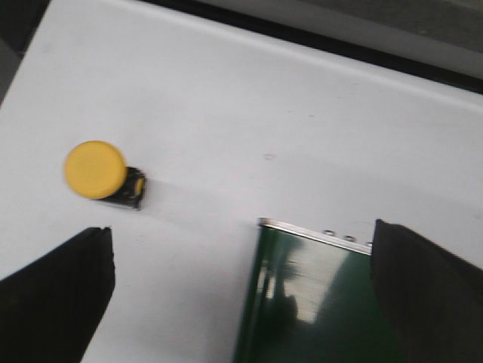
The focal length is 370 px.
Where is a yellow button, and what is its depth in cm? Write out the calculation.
Location: (94, 166)
Edges: (64, 169), (126, 169)
Size in pixels = 126 - 64 = 62 px
Actual size ≈ 3.7 cm
Depth = focal length × actual size / size in pixels = 370 × 3.7 / 62 = 22.1 cm
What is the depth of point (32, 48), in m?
0.34
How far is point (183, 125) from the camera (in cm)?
32.2
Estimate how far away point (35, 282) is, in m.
0.07
